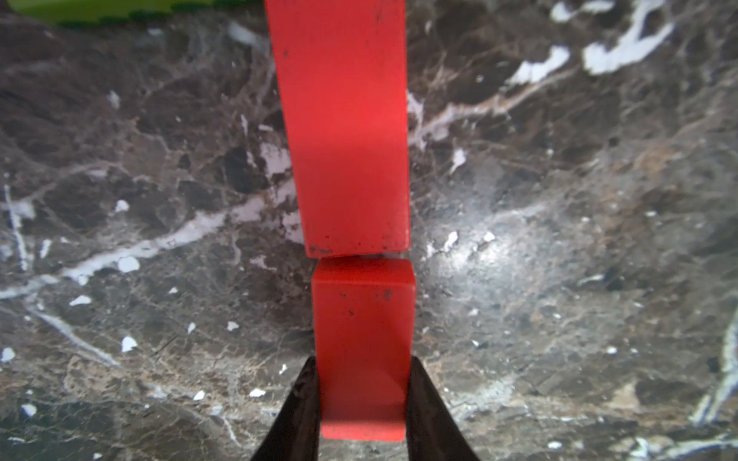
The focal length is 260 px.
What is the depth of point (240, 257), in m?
0.090
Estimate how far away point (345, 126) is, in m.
0.062
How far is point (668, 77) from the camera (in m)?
0.070
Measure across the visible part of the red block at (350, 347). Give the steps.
Actual span ≈ 2.9 cm
Endpoints: (316, 347), (410, 349)
Span in the image = √((410 − 316)² + (349 − 347)²) = 94 px
